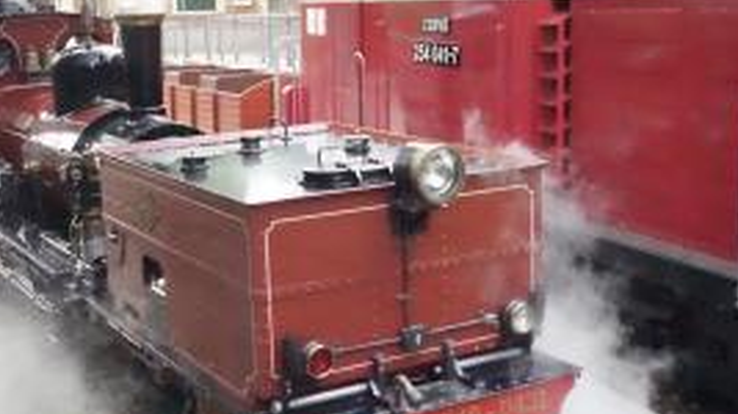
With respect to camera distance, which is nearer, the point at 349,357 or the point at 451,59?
the point at 349,357

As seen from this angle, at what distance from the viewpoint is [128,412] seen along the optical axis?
6.75 meters

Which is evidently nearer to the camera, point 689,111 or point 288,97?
point 689,111

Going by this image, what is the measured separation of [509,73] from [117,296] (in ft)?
9.02

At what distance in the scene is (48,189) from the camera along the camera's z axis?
314 inches

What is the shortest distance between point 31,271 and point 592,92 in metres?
3.77

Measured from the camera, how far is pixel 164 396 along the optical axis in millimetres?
6916

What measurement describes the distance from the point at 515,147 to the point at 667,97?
3.63ft

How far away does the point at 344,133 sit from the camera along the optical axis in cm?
640

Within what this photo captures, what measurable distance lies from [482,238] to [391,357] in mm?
672

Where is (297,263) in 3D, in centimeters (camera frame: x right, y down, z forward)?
(-29, 23, 464)

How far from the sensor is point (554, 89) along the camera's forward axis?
7.18 m

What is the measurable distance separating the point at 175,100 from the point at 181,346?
7.10 meters

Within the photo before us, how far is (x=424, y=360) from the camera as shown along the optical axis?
5090 mm

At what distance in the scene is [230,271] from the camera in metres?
4.74

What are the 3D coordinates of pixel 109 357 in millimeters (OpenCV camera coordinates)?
(-1723, 997, 7634)

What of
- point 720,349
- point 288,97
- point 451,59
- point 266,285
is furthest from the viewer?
point 288,97

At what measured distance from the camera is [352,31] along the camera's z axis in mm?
8930

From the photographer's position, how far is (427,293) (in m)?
5.05

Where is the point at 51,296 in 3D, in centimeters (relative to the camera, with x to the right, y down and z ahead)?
(-200, 56, 723)

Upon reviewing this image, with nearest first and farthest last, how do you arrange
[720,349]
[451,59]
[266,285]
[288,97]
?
[266,285]
[720,349]
[451,59]
[288,97]

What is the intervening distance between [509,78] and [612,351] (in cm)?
178

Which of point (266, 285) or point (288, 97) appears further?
point (288, 97)
